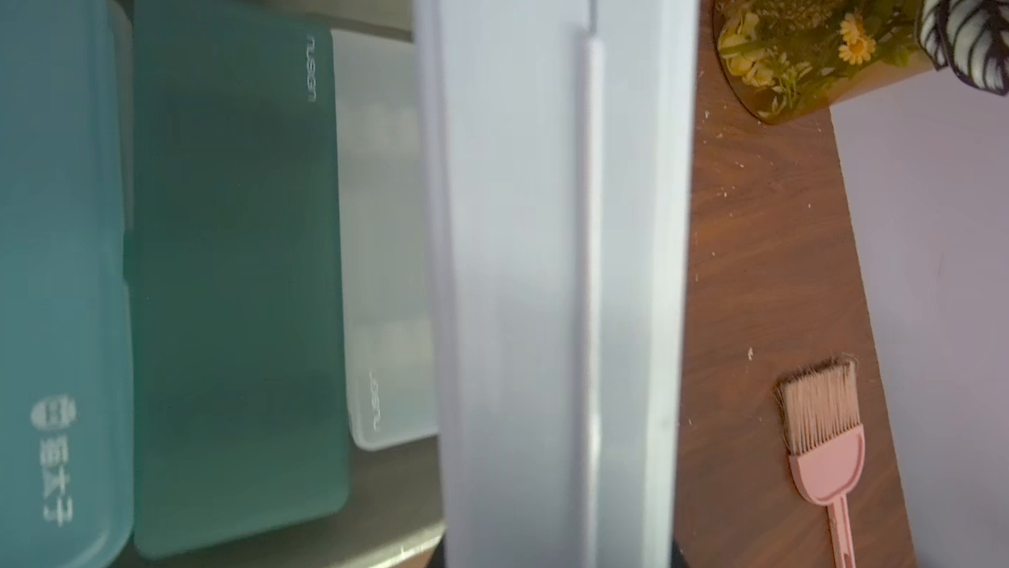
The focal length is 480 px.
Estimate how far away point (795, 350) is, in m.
0.476
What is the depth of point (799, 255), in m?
0.499
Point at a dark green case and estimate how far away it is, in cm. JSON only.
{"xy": [234, 272], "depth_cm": 19.1}
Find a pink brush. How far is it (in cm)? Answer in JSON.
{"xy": [826, 441], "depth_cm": 47.3}
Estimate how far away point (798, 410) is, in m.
0.454
